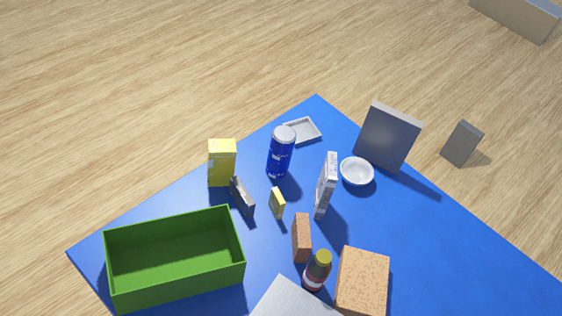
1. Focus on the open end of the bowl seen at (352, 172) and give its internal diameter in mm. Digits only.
76
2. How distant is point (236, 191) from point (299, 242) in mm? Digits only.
182
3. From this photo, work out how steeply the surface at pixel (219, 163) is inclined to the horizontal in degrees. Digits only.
90
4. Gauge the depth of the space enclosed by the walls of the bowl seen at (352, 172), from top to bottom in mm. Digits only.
31
